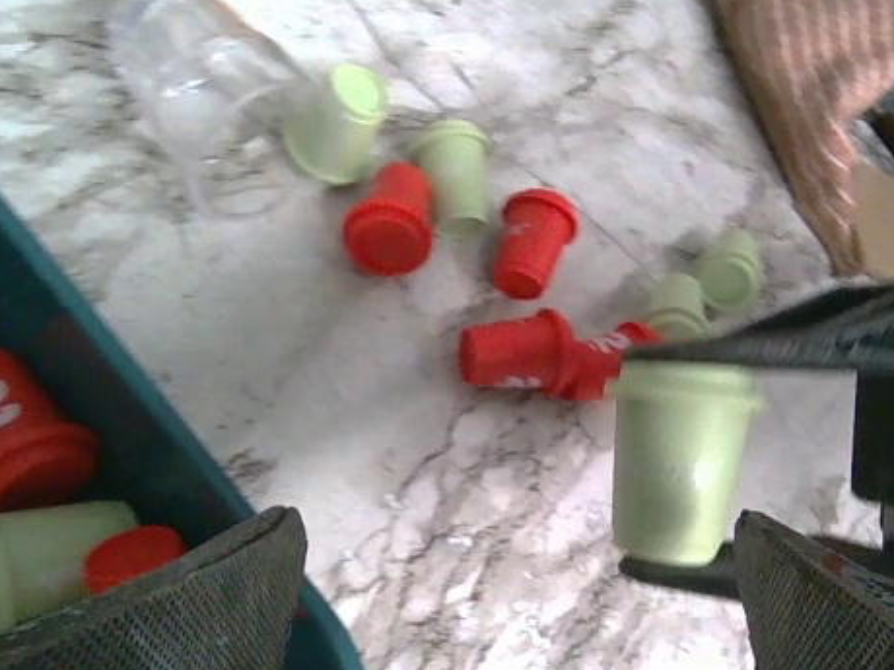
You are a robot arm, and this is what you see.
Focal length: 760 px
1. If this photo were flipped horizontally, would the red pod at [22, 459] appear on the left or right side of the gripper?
right
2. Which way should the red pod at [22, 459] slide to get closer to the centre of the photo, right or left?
right
